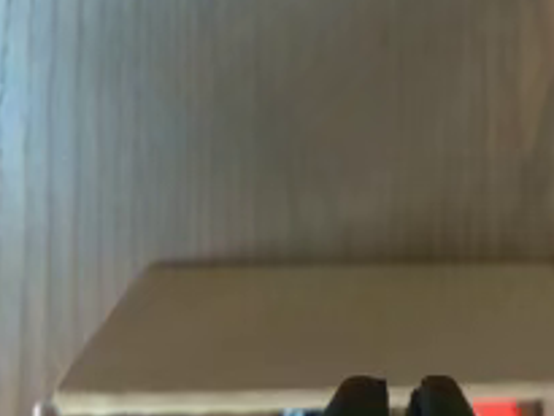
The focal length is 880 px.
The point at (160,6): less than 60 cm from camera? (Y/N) Y
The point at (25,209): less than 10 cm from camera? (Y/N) N
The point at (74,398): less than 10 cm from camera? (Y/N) N
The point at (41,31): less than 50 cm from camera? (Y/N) Y
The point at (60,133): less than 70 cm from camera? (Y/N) Y
